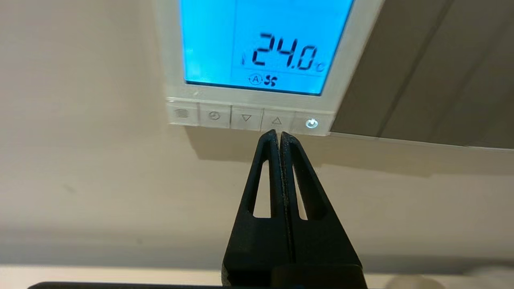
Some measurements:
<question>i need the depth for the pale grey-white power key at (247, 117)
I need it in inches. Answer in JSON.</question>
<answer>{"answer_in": 5.3}</answer>
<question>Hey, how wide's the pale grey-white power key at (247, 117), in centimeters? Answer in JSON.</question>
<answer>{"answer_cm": 1.6}</answer>
